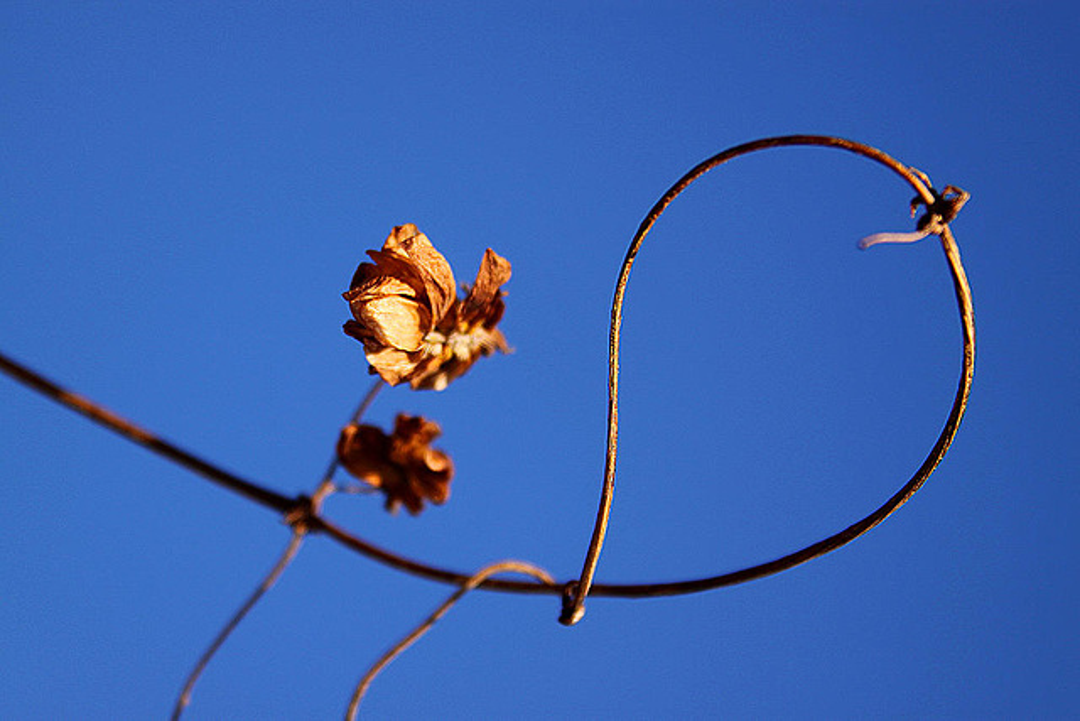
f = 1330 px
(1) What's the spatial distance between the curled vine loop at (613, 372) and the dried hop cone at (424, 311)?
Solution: 57 mm
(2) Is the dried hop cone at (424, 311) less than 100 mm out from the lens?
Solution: No
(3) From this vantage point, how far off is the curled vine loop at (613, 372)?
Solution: 205 mm
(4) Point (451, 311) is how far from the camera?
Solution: 255 mm
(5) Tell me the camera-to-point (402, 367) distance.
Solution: 240 mm
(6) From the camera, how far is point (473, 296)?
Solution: 256 mm
